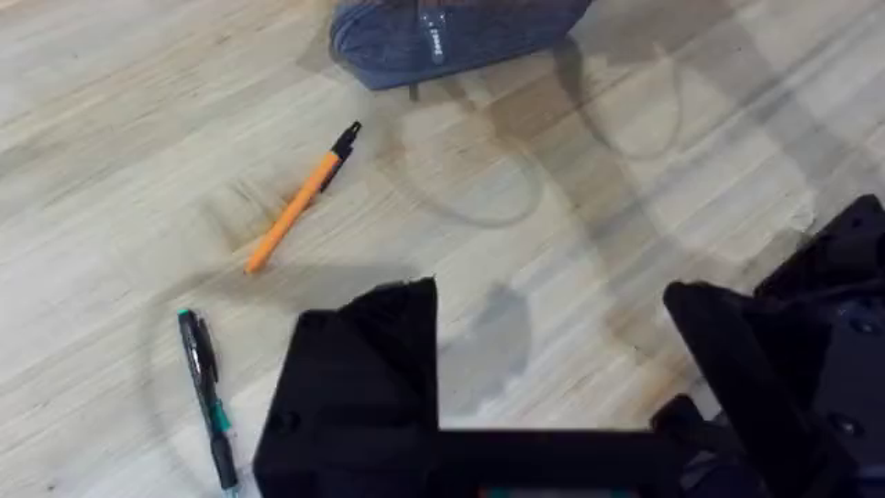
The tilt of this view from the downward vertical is 17°.
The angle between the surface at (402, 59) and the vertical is 19°.
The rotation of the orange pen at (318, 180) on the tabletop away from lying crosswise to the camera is 57°.
